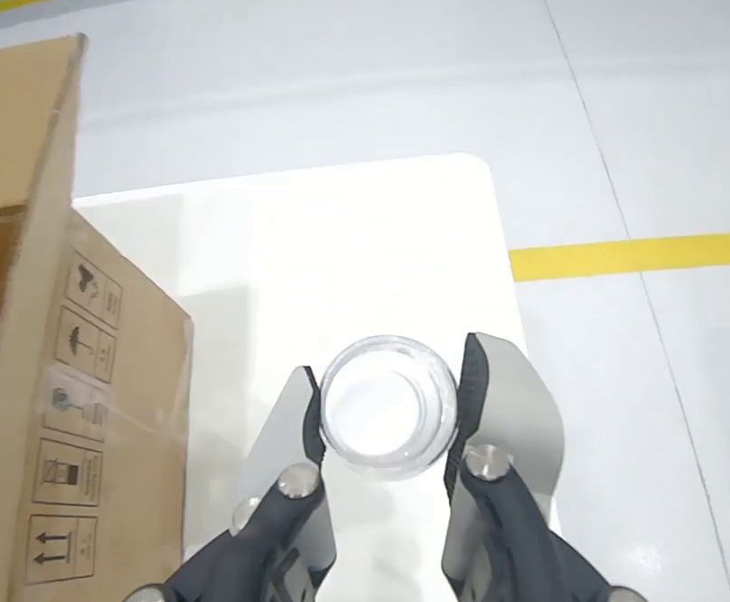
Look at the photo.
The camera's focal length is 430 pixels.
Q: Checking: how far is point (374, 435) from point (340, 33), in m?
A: 1.764 m
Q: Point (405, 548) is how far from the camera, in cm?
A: 31.2 cm
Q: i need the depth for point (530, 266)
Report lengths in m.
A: 1.077 m
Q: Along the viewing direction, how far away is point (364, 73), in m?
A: 1.481 m
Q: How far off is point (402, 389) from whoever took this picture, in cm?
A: 10.7 cm
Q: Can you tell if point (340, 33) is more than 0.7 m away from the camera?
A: Yes
